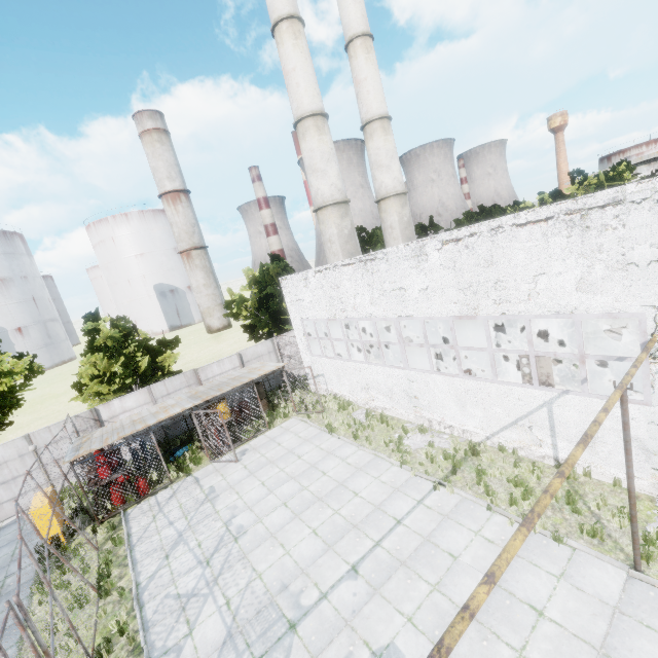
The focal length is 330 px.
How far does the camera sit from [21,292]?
259 feet

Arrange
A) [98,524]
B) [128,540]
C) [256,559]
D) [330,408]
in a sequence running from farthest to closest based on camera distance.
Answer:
[330,408] → [98,524] → [128,540] → [256,559]

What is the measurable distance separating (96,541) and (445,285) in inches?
660

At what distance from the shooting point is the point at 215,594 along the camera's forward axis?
31.0 ft

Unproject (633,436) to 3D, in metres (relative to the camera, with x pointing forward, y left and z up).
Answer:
(8.80, -8.16, -2.88)

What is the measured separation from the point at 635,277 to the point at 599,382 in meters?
9.08

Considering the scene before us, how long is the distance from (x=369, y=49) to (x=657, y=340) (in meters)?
29.7

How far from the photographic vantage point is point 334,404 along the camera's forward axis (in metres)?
19.1

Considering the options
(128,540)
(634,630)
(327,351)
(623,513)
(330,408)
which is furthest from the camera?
(327,351)

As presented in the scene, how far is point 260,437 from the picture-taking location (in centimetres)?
1806

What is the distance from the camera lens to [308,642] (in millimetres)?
7633

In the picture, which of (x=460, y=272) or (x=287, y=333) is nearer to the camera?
(x=460, y=272)

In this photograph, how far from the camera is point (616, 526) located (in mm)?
8367

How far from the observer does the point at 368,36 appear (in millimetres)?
26344

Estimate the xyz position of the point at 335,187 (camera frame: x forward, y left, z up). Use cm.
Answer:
(2441, -50, 1049)

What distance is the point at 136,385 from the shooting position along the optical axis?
73.2ft

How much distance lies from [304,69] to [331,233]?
11.2 meters

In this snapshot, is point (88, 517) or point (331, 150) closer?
point (88, 517)

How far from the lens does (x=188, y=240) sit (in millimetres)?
63375

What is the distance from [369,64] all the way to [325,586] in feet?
110

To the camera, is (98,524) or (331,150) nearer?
(98,524)

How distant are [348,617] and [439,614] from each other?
215 centimetres

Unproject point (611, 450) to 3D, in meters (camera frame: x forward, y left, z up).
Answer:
(9.34, -8.02, -3.46)
